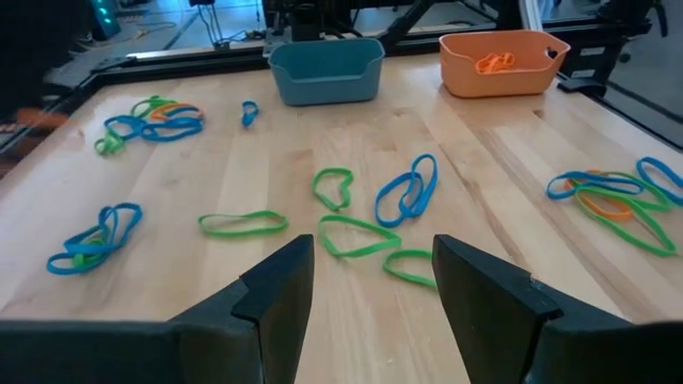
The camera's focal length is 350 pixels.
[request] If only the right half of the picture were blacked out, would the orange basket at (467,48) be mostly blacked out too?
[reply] yes
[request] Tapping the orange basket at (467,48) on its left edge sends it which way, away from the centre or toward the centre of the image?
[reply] away from the centre
